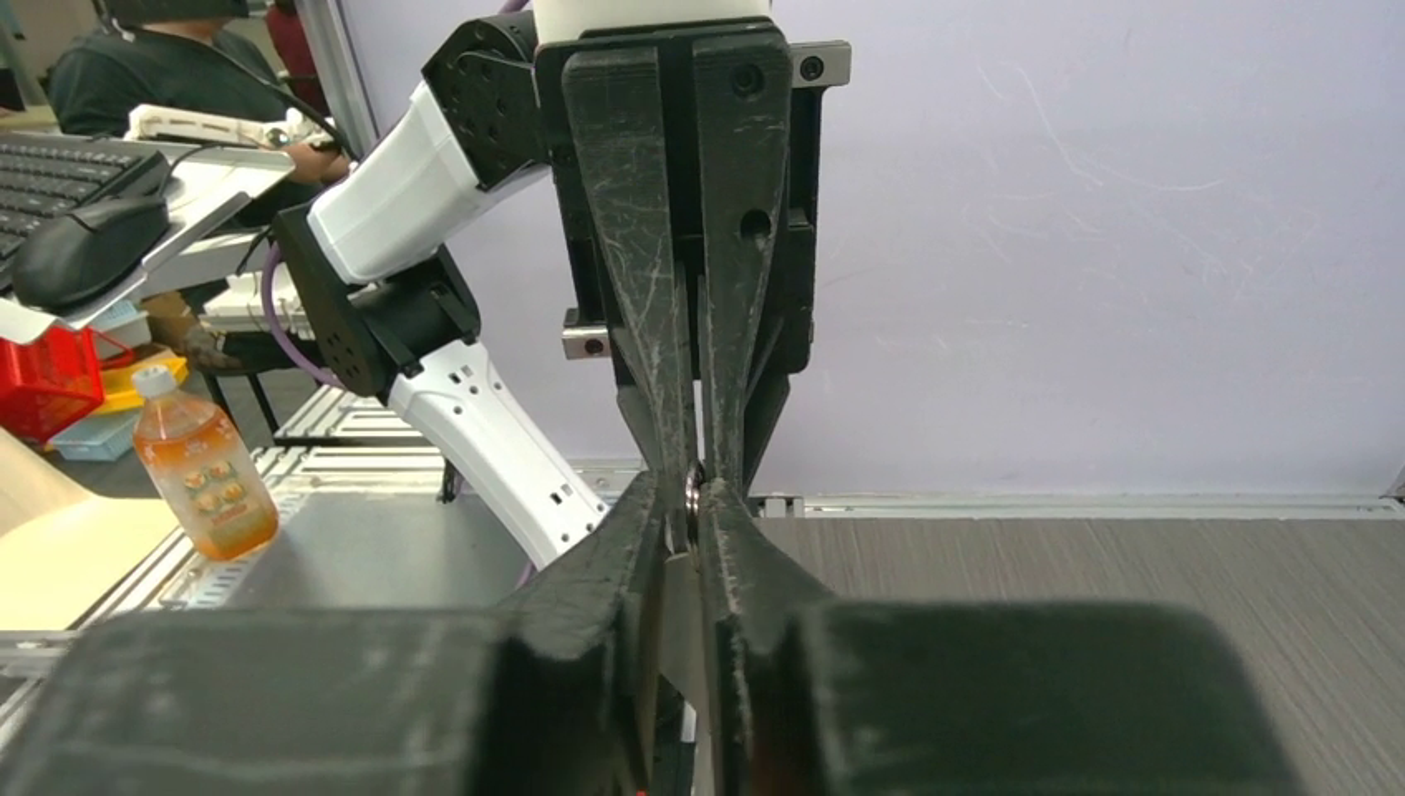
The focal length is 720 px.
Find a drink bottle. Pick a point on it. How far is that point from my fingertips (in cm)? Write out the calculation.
Where the fingertips would meet: at (679, 494), depth: about 14.9 cm
Drink bottle: at (201, 481), depth: about 66.3 cm
Forward = object depth - fingertip depth = 66.3 - 14.9 = 51.4 cm
Right of the fingertips: about -45.7 cm
Down from the fingertips: about 5.2 cm
Total distance = sqrt(forward^2 + right^2 + down^2) = sqrt(51.4^2 + (-45.7)^2 + 5.2^2) = 69.0 cm
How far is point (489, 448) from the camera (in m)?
0.468
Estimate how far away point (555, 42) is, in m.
0.167
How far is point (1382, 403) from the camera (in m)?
0.693
